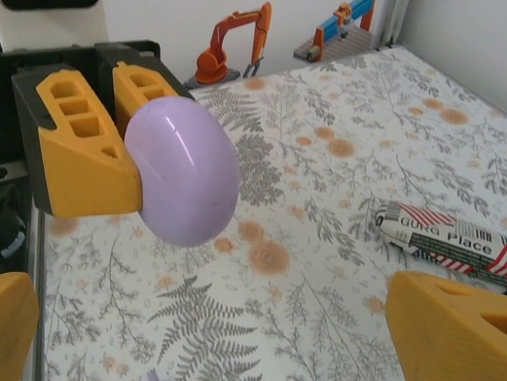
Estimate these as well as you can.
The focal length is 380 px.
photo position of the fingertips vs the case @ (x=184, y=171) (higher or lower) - Lower.
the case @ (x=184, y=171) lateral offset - Left 0.8 cm.
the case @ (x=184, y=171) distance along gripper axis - 2.8 cm.
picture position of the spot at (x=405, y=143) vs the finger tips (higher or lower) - Higher.
